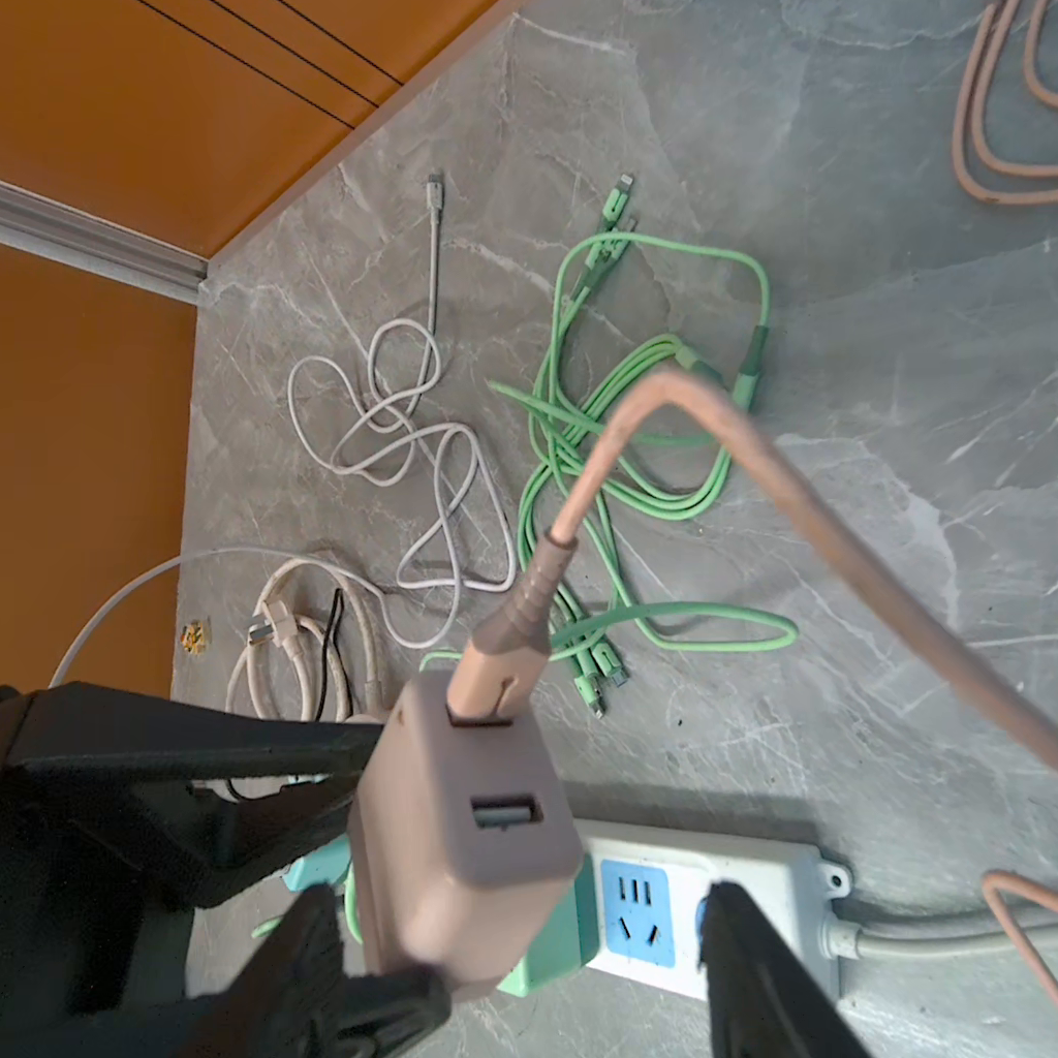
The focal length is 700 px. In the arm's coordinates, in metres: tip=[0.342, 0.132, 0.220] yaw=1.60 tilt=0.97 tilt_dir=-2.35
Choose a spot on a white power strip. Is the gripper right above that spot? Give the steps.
White power strip: at (657, 869)
Where the gripper would land: (941, 754)
Offset right in the image ≈ -0.100 m
Offset up in the image ≈ -0.048 m
Image right, in the arm's axes = (cos(yaw), sin(yaw)) = (cos(1.60), sin(1.60)) = (-0.029, 1.000)
Image up, in the arm's axes = (-sin(yaw), cos(yaw)) = (-1.000, -0.029)
Move = offset right × image right + offset up × image up = -0.100 × (-0.029, 1.000) + (-0.048) × (-1.000, -0.029) = (0.051, -0.099) m
Target = tip + move = (0.342, 0.132) + (0.051, -0.099) = (0.393, 0.033) m
Length of the move = √(0.051² + (-0.099)²) = 0.111 m
Lined up (within 0.02 m)? 0.111 ≥ 0.02, so no
